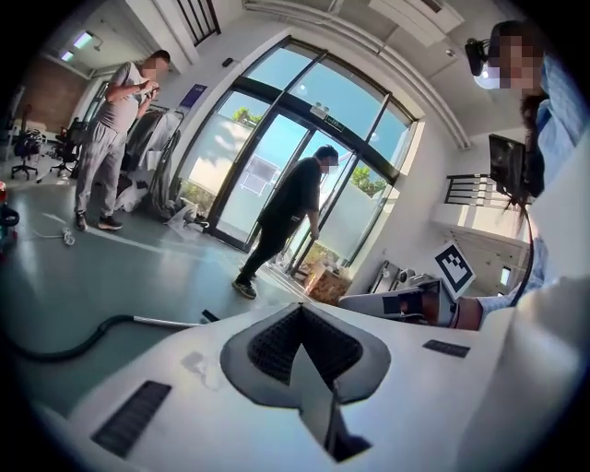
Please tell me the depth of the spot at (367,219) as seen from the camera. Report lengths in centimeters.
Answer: 242 cm
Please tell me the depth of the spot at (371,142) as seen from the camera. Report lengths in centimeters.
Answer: 210 cm
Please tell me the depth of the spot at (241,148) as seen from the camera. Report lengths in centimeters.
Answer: 180 cm
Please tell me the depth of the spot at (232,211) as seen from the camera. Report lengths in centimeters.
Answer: 205 cm
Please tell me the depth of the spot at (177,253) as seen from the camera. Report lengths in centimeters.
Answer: 121 cm
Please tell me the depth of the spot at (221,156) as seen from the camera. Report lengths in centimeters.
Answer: 185 cm
